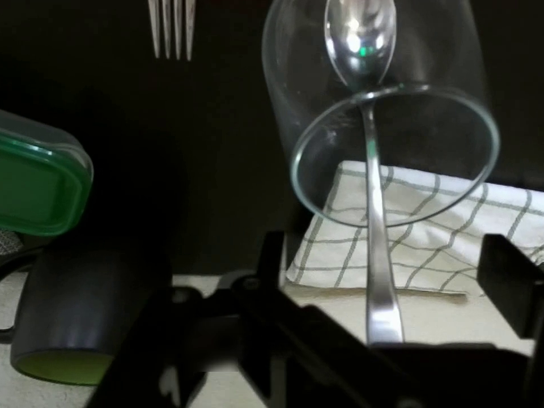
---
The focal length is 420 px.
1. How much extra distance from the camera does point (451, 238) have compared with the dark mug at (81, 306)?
Approximately 4.4 cm
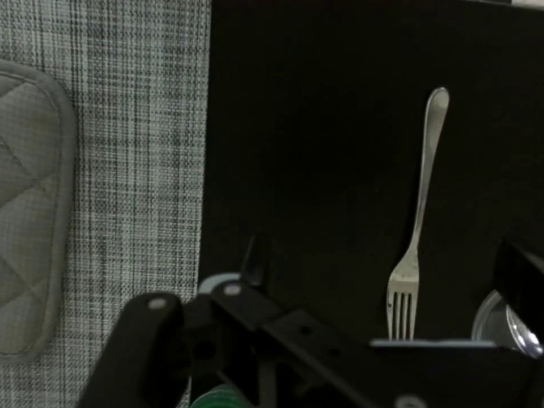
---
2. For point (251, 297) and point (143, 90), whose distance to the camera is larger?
Point (143, 90)
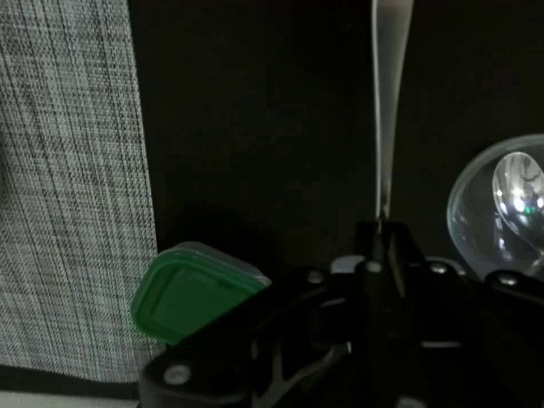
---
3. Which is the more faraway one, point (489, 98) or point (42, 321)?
Point (42, 321)
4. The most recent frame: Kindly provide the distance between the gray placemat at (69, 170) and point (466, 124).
Approximately 25.9 cm
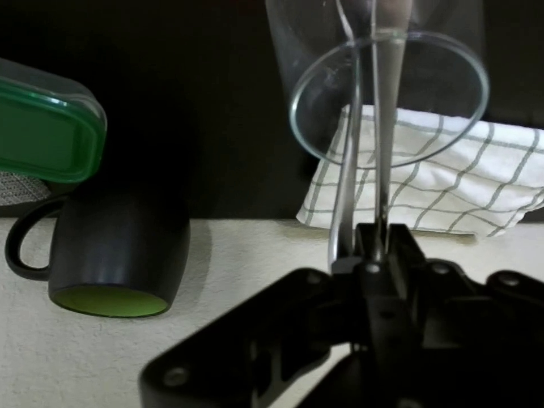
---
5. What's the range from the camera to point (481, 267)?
Approximately 43.6 cm
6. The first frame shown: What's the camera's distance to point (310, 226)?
Approximately 32.6 cm
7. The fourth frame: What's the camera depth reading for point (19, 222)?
Approximately 35.8 cm
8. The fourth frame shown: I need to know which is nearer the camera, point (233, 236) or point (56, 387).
Point (56, 387)
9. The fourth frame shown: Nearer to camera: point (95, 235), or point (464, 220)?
Point (95, 235)
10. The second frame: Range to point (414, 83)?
Approximately 26.8 cm
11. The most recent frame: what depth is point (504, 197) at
Approximately 34.6 cm
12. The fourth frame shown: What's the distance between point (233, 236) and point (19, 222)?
Approximately 18.9 cm
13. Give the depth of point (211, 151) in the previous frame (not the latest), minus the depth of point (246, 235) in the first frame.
-9.8 cm
